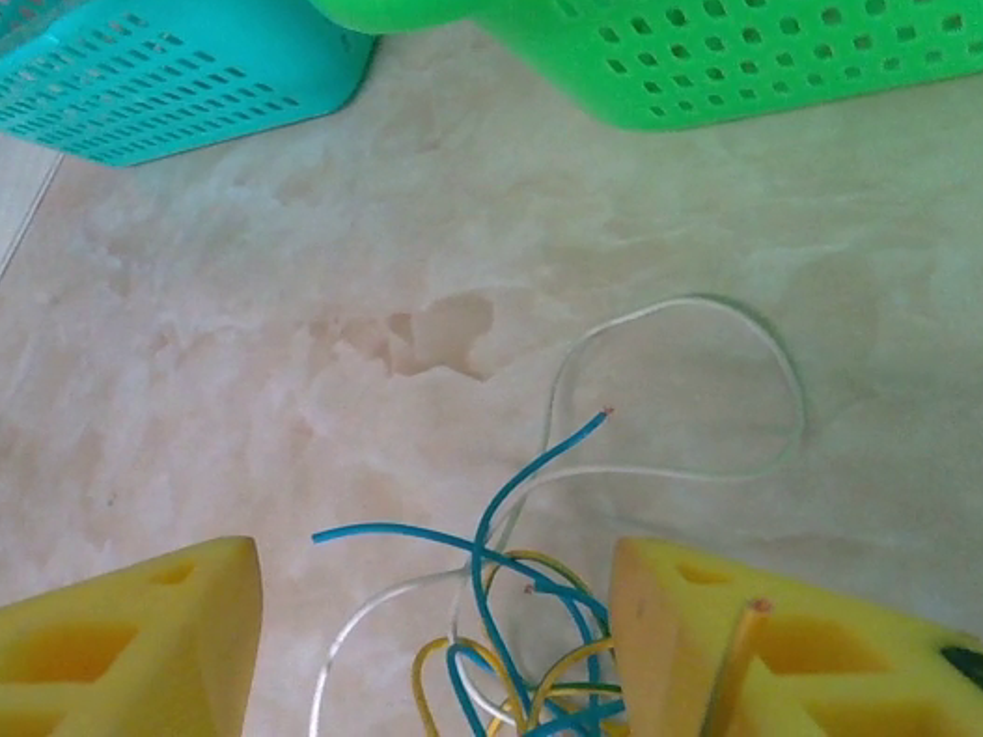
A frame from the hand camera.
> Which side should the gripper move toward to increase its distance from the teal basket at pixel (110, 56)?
Right
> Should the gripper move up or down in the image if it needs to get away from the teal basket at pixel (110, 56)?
Down
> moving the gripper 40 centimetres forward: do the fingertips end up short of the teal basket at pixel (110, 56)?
No
